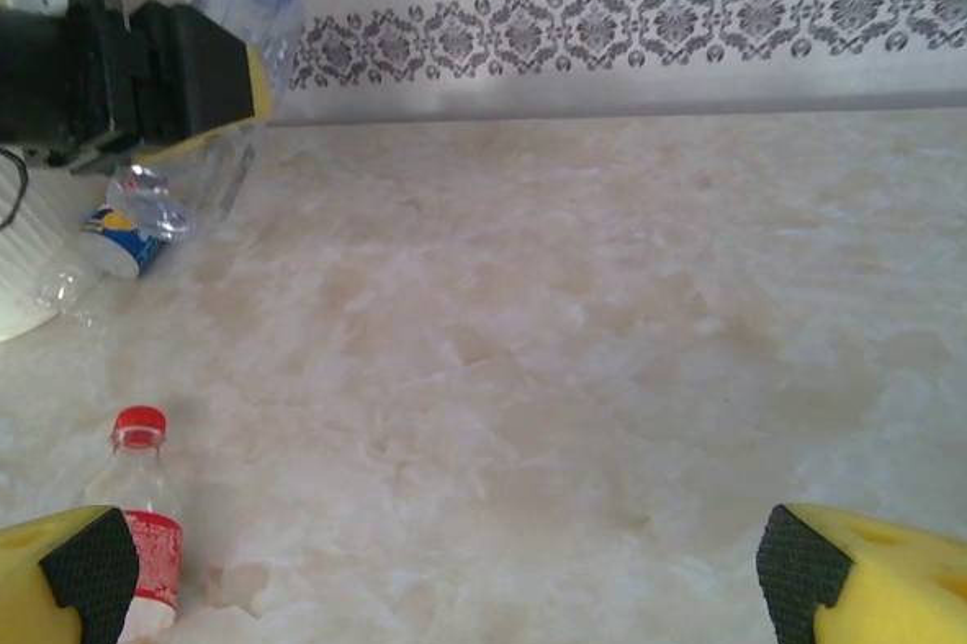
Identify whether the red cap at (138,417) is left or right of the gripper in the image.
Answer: left
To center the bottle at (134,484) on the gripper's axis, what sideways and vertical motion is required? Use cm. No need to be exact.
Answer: left 19 / down 20
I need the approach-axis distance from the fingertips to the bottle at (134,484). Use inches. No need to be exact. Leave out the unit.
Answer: 9
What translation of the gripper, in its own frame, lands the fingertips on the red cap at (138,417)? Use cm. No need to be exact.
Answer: left 19 / down 17 / forward 26
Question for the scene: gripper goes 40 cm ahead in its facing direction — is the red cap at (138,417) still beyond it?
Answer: No
